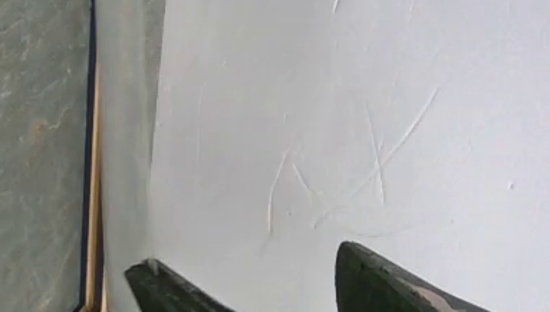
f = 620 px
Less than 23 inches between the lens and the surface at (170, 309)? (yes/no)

Yes

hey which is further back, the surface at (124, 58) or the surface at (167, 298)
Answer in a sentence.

The more distant is the surface at (124, 58).

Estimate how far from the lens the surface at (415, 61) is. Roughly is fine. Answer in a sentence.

The camera is 25 inches from the surface at (415, 61).

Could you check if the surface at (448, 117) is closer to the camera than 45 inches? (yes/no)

Yes

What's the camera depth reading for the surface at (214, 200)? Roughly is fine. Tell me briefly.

28 inches, roughly.

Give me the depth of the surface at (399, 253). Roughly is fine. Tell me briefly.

Approximately 28 inches.

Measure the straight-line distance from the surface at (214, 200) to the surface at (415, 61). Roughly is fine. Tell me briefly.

Somewhere around 10 inches.

